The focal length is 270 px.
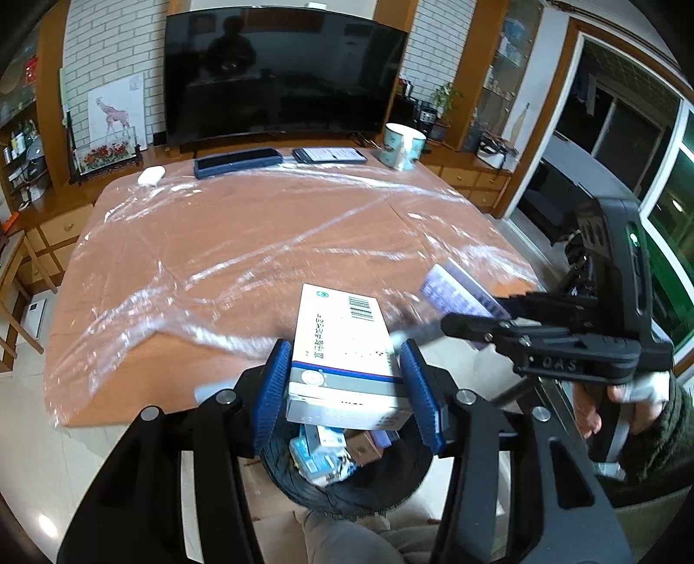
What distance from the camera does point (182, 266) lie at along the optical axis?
0.257 meters

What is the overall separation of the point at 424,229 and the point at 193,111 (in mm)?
1229

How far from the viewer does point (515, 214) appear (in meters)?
2.456

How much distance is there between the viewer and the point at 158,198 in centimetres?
33.0

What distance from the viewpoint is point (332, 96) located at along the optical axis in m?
1.169

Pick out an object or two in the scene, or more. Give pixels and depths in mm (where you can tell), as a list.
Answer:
- white medicine box (343, 347): 117 mm
- blister pack (460, 290): 169 mm
- brown table (260, 243): 303 mm
- blue-and-white cup (401, 145): 474 mm
- black-lined trash bin (347, 490)
- large TV (282, 73): 969 mm

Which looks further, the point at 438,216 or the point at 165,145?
the point at 165,145

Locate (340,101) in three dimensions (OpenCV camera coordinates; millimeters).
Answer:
(-24, -988, 1207)

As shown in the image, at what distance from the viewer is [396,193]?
437 mm

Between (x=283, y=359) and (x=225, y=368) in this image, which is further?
(x=225, y=368)

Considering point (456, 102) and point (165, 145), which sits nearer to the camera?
point (165, 145)

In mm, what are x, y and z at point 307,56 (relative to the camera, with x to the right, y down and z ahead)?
(-182, -1104, 937)

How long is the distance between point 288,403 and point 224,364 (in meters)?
0.136

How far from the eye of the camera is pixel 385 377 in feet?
0.350

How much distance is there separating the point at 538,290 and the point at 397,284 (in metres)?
0.265

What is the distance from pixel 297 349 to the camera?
11.0 cm

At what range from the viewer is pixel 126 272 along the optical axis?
22.9 centimetres

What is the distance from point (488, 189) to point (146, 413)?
2564mm
